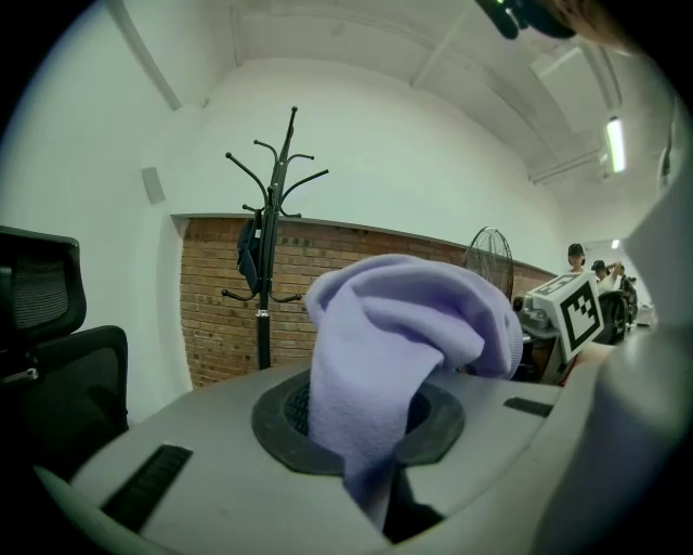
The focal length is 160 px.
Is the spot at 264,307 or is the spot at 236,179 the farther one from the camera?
The spot at 236,179.
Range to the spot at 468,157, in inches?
38.1 inches.
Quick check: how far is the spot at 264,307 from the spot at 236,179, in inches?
28.6 inches.
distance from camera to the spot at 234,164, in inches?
27.3 inches.
